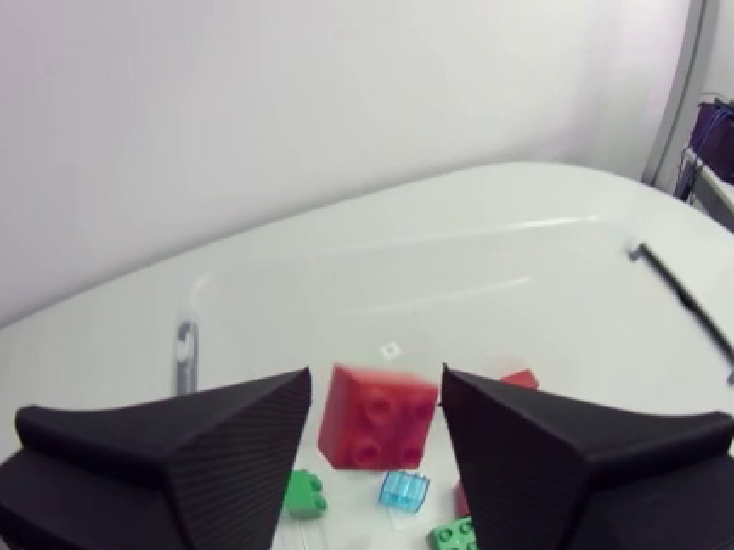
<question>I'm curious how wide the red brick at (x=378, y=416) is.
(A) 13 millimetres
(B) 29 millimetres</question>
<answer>B</answer>
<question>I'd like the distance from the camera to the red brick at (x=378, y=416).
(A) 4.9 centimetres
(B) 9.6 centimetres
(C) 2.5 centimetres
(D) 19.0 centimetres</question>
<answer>B</answer>
